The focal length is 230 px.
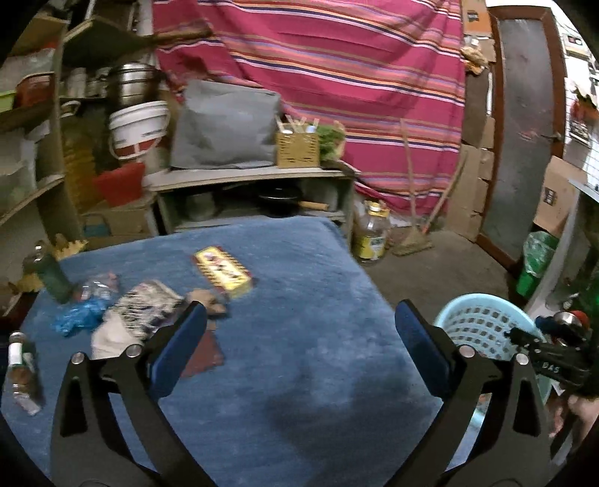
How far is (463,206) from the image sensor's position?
1408 millimetres

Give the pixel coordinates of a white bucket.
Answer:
(139, 127)

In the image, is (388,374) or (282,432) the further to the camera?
(388,374)

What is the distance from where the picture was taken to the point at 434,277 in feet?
3.656

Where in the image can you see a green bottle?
(52,277)

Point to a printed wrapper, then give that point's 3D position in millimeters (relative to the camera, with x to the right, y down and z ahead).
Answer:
(146, 307), at (-218, 99, 268)

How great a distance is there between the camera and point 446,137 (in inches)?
47.23

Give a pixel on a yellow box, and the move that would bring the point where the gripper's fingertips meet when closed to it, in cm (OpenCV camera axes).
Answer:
(223,272), offset (-11.9, 1.8, 21.8)

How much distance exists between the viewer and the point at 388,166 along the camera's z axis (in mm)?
1267

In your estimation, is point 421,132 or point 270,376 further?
point 421,132

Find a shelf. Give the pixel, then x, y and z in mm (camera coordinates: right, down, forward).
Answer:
(247, 176), at (-175, -209, 750)

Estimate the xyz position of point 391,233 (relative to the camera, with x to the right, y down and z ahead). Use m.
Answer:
(0.584, -0.032, 1.400)

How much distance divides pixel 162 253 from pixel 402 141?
1.352 m

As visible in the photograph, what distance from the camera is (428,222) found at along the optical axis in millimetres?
1427

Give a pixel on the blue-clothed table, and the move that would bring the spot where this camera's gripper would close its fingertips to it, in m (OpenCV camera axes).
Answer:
[300,393], offset (0.001, 0.125, 0.069)

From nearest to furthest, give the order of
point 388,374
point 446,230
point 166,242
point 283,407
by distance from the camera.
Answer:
point 283,407 < point 388,374 < point 166,242 < point 446,230

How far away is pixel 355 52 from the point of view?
34.79 inches

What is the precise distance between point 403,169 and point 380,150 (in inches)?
7.80

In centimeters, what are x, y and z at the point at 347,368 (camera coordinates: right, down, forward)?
(5.3, 14.4, 22.4)

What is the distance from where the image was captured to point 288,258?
16.02 inches

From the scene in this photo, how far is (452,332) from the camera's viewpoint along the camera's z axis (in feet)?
1.071

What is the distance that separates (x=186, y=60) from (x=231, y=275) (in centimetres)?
112.8

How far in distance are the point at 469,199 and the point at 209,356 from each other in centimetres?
181.8
